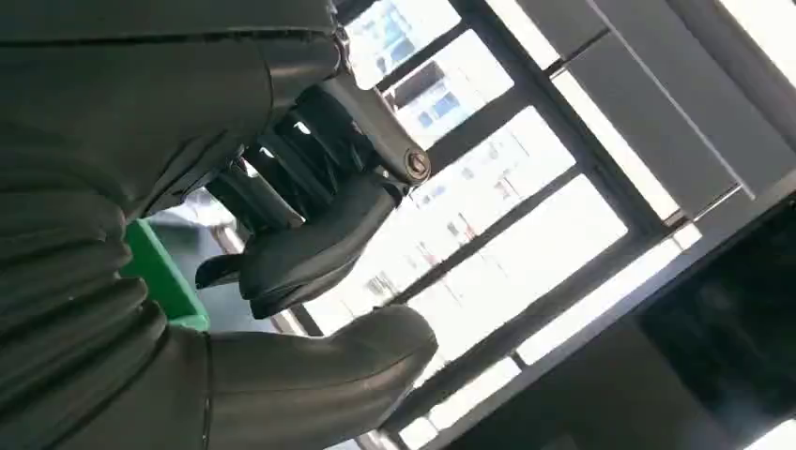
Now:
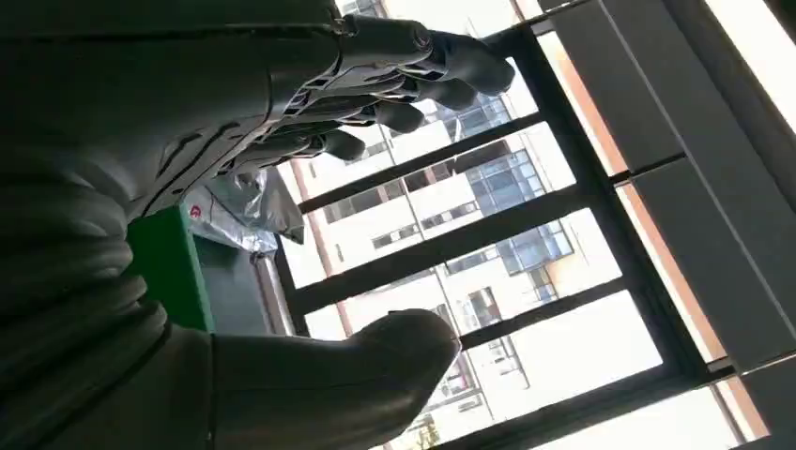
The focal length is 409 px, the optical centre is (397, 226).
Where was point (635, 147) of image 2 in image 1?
[562, 32]
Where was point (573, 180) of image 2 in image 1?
[510, 82]
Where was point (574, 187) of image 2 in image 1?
[513, 89]
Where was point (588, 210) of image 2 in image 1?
[530, 107]
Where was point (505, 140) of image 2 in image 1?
[435, 61]
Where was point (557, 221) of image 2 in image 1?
[506, 130]
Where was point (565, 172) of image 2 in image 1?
[501, 76]
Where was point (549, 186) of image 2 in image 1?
[488, 96]
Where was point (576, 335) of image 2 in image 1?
[547, 228]
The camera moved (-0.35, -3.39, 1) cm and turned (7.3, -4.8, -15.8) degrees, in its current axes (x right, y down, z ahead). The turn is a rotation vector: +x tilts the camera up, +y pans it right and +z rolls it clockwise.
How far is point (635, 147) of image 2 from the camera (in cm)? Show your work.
Match in image 1: (562, 32)
Lens distortion: small
Without the rotation = (562, 32) rotated by (-7.3, 4.8, 15.8) degrees = (635, 141)
Shift in y = 141 − 147 = -6 px, too small to triangulate
Depth by eye ≈ 201.5 cm
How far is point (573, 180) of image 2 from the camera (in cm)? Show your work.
Match in image 1: (510, 82)
Lens distortion: small
Without the rotation = (510, 82) rotated by (-7.3, 4.8, 15.8) degrees = (572, 175)
Shift in y = 175 − 180 = -5 px, too small to triangulate
Depth by eye ≈ 212.8 cm
